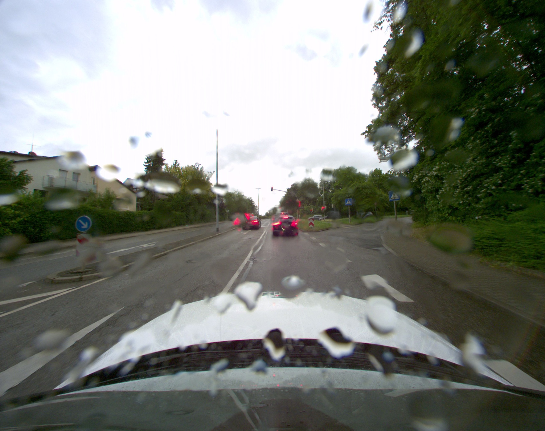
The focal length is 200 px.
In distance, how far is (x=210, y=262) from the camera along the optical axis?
22.6ft

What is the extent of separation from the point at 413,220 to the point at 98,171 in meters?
36.3

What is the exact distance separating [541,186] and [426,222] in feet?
32.1

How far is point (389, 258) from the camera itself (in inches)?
277

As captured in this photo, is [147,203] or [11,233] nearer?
[11,233]

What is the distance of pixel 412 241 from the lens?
10.1 meters

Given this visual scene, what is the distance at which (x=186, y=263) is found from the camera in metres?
6.80

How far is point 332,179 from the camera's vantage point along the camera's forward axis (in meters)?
59.1

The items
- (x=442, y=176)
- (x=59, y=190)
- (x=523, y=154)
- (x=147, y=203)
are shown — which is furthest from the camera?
(x=147, y=203)

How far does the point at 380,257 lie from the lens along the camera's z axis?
7.09 m

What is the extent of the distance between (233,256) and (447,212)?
29.1ft

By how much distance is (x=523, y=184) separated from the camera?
5.35 metres

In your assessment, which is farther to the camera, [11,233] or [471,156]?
[11,233]

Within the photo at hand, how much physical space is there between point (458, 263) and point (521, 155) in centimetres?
380

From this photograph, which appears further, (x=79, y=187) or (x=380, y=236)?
(x=79, y=187)

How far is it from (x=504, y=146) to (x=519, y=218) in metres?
2.17

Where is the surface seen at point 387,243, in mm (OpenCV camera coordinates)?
(5467, 1429, 10008)

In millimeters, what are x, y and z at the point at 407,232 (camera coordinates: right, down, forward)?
(8944, 1227, 13878)

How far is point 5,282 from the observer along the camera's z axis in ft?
15.3

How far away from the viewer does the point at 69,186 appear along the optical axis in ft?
79.3

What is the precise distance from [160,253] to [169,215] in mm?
21723

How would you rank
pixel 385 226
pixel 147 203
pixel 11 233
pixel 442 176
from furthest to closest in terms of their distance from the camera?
pixel 147 203 > pixel 385 226 > pixel 11 233 > pixel 442 176

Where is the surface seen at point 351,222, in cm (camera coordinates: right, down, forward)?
(954, 98, 2588)
